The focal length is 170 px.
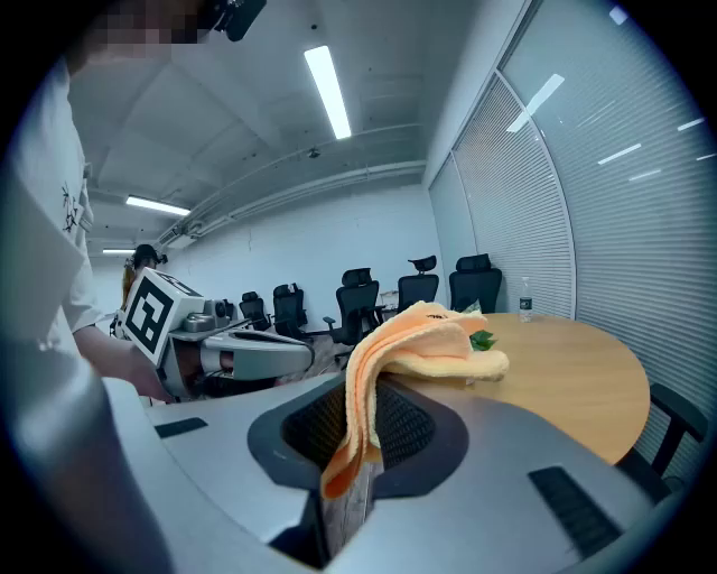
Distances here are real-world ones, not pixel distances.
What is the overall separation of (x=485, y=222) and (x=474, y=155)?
69.1cm

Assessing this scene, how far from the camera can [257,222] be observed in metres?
3.447

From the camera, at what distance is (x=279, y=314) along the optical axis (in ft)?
7.463

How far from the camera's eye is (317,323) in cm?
329.8

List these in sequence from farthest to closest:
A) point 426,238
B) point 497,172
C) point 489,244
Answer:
point 426,238, point 489,244, point 497,172

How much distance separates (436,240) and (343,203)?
1.936 meters

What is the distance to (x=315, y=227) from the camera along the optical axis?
326.3cm

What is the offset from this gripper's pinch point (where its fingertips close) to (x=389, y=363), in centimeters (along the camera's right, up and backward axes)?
(2.3, 1.0, 1.6)

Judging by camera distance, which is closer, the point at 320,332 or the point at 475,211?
the point at 475,211

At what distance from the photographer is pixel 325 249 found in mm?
3244

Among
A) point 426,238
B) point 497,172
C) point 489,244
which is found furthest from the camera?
point 426,238

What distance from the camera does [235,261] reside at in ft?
11.599

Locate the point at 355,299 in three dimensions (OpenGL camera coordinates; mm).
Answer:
(-62, -130, -1785)

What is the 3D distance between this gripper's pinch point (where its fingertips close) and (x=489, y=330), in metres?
0.917

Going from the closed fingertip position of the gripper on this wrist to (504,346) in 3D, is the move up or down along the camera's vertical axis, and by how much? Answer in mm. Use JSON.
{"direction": "down", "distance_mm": 188}

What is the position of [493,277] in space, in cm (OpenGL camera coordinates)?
(120.7, 9.4, -132.2)

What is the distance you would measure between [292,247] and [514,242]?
3.527 meters

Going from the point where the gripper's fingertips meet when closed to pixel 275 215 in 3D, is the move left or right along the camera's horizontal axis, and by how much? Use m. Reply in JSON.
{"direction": "left", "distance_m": 1.925}

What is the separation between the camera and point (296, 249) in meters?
3.325

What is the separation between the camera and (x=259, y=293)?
345.4 cm

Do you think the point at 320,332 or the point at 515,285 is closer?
the point at 515,285

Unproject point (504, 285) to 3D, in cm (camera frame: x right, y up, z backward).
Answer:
(129.9, 2.2, -127.1)

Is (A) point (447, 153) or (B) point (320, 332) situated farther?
(B) point (320, 332)

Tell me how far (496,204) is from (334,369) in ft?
8.150

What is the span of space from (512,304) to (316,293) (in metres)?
3.046

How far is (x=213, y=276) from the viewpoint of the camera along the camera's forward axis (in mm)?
3653

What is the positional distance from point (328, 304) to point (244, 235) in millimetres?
2673
